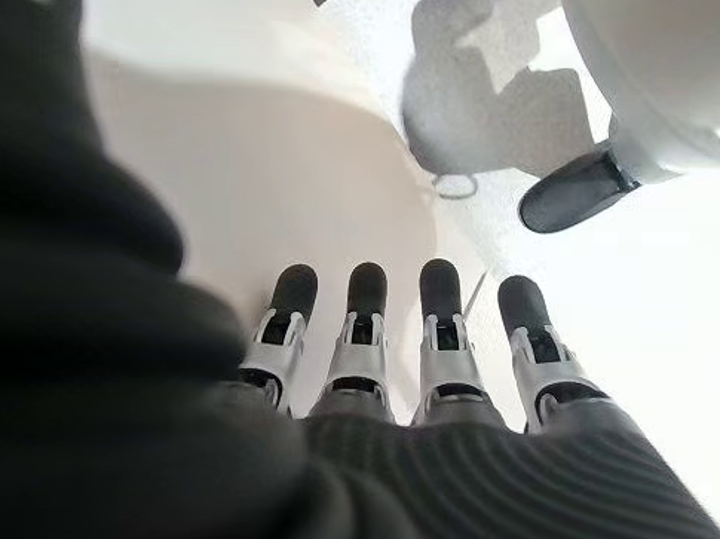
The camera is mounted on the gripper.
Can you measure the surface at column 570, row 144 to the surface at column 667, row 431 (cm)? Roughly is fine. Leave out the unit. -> 35
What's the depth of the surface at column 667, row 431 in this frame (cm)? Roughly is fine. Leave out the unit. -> 51
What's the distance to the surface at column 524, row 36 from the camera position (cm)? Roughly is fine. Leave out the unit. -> 50
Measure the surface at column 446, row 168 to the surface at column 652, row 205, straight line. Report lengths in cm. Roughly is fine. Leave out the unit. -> 23
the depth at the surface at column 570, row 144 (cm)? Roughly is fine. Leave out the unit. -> 50
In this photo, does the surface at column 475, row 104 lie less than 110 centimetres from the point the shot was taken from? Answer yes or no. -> Yes
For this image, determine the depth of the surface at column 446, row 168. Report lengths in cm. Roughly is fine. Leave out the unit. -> 54
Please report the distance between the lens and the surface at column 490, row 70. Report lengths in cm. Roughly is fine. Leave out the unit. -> 51
